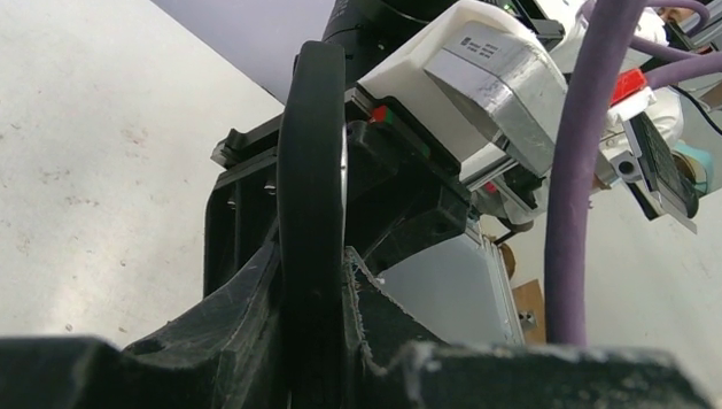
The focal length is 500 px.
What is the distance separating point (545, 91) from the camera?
148 mm

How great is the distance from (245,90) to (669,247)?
2474mm

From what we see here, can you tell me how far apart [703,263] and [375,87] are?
273.1 centimetres

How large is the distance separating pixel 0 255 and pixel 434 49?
0.368 m

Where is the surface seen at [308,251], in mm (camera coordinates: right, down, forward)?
(-10, 8, 89)

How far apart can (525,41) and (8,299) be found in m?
0.388

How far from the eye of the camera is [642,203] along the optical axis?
264.3 centimetres

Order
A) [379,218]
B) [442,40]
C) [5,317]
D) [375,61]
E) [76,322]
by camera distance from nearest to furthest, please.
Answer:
1. [442,40]
2. [379,218]
3. [375,61]
4. [5,317]
5. [76,322]

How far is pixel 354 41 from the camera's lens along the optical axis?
0.236 metres

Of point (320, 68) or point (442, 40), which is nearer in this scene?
point (320, 68)

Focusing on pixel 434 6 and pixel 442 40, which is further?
pixel 434 6

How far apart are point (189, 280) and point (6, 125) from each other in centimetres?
21.5

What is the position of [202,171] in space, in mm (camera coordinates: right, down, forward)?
(-187, -38, 574)

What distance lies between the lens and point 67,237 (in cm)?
41.0

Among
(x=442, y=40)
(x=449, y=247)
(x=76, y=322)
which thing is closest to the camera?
(x=442, y=40)

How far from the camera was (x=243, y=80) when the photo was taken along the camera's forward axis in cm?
74.4

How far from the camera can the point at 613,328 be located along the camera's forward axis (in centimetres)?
247.2

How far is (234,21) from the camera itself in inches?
29.31

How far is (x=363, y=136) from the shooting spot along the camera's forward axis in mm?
172

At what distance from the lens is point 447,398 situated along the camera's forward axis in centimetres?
3.3

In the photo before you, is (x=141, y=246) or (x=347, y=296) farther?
(x=141, y=246)

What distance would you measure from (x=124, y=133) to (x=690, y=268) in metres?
2.637

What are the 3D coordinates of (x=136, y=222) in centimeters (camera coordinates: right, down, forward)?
(-21.8, 1.7, 46.9)
